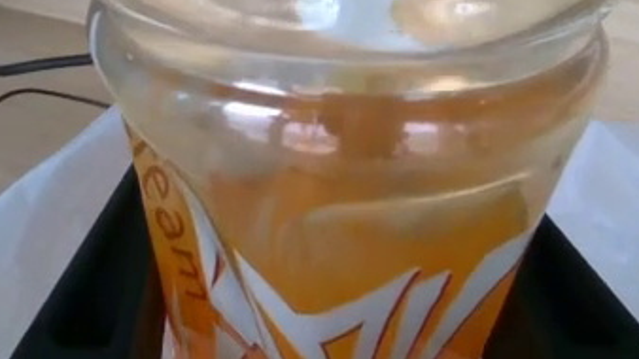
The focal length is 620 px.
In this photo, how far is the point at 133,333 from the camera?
79 millimetres

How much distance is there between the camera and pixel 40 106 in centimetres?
33.8

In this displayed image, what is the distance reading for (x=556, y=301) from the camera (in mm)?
93

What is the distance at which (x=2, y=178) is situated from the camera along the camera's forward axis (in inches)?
11.43

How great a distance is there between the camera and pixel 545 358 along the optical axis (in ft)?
0.269

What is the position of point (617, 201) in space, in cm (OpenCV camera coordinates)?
(9.2, 0.7, 20.2)

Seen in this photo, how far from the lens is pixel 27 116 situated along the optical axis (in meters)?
0.330

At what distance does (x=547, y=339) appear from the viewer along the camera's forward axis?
8.5 cm

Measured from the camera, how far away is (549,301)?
93 millimetres

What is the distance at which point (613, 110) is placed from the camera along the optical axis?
1.158 feet
